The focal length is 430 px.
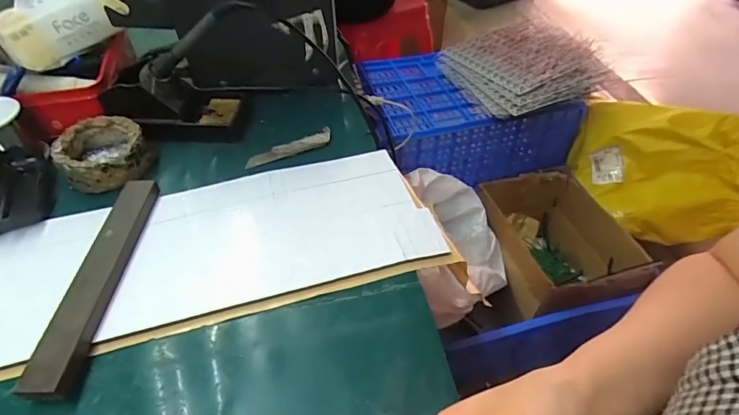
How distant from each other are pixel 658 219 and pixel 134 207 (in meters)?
1.163

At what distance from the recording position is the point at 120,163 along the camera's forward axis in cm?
43.6

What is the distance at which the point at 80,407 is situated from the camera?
0.303 m

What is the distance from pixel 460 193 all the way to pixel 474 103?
245 millimetres

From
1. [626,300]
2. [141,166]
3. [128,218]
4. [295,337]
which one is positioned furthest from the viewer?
[626,300]

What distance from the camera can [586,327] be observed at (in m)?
0.866

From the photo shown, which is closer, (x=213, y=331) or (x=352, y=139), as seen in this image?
(x=213, y=331)

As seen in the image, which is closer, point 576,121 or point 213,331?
point 213,331

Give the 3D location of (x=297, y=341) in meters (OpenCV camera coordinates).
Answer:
(-0.056, 0.104, 0.334)

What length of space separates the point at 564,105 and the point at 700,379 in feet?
3.259

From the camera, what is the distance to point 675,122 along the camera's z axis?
39.70 inches

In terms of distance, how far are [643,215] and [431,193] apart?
1.832 ft

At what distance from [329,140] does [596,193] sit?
852 mm

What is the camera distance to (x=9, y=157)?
448 mm

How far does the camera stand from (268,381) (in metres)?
0.314

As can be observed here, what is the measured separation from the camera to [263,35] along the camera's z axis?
505 millimetres

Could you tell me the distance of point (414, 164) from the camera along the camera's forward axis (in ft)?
3.584

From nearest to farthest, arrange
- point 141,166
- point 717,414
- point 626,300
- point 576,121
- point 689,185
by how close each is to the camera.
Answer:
point 717,414 < point 141,166 < point 626,300 < point 689,185 < point 576,121

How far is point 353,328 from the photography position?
0.340 meters

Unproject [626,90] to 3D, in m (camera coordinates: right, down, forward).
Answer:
(1.112, -0.507, 1.861)

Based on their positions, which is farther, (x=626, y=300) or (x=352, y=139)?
(x=626, y=300)

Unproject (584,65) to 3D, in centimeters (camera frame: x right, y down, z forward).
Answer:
(53.8, -35.5, 107.3)

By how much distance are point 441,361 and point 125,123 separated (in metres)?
0.403
